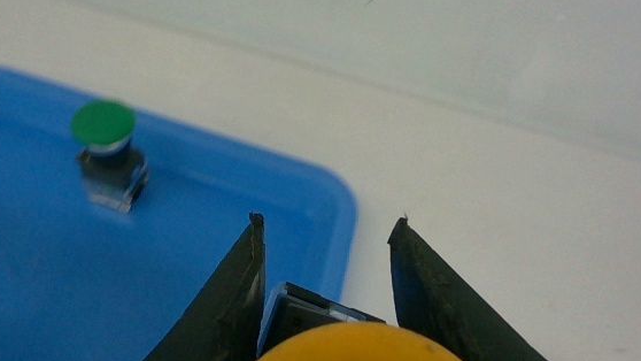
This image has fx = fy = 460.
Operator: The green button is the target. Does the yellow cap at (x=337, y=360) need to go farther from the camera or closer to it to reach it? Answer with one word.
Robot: Farther.
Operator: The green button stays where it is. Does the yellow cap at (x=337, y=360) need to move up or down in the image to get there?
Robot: Up.
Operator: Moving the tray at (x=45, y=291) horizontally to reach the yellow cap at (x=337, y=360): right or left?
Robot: Right.
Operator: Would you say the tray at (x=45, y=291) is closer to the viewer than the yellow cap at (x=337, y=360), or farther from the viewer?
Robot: Farther.
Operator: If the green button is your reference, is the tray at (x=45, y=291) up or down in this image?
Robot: Down.
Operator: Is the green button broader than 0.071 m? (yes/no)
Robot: No.
